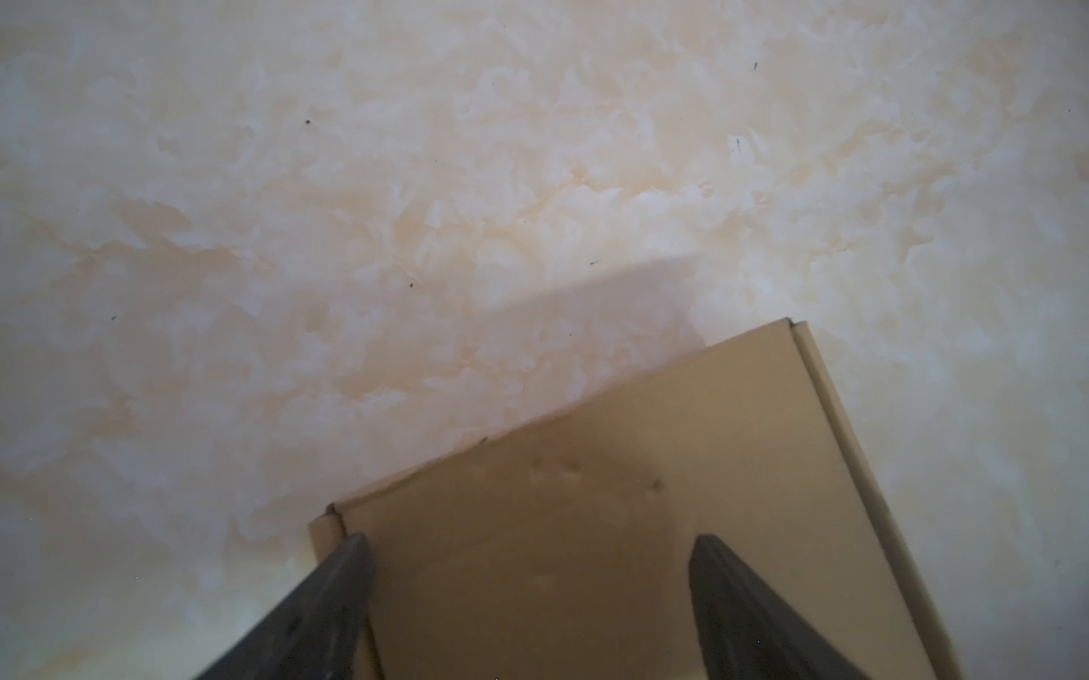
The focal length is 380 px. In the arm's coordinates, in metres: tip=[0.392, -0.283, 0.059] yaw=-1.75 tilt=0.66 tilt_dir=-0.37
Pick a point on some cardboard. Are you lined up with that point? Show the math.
Cardboard: at (531, 536)
Going straight down, the gripper lands at: (522, 547)
Error right in the picture ≈ 0.003 m
Error up in the picture ≈ 0.003 m
Picture right, in the arm's axes = (cos(yaw), sin(yaw)) = (cos(-1.75), sin(-1.75)) = (-0.178, -0.984)
Picture up, in the arm's axes = (-sin(yaw), cos(yaw)) = (0.984, -0.178)
Move = error right × picture right + error up × picture up = 0.003 × (-0.178, -0.984) + 0.003 × (0.984, -0.178) = (0.002, -0.003) m
Goal = tip + move = (0.392, -0.283) + (0.002, -0.003) = (0.394, -0.286) m
Distance to move = √(0.002² + (-0.003)²) = 0.004 m
Lined up (within 0.02 m)? 0.004 < 0.02, so yes
